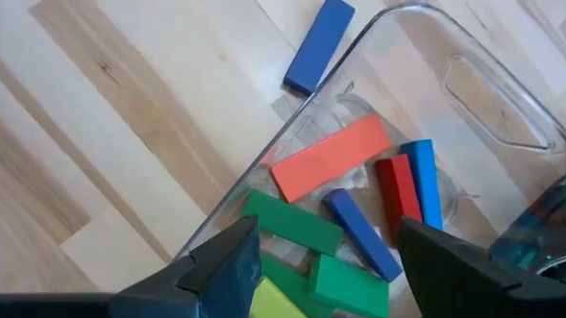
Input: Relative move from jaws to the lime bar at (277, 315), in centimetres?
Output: Left: 2.8 cm, then down: 10.5 cm, then forward: 6.6 cm
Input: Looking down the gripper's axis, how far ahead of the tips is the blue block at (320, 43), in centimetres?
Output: About 15.8 cm
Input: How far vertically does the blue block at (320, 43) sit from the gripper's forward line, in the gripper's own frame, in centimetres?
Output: Up: 6.6 cm
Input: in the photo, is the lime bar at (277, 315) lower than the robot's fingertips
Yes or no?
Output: Yes
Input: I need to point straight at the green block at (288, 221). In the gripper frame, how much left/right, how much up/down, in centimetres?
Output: Left: 2.1 cm, then down: 5.3 cm
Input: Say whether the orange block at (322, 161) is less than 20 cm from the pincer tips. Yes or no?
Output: Yes
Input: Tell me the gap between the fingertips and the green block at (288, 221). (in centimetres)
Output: About 11.5 cm
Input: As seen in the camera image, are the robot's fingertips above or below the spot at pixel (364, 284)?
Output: Above
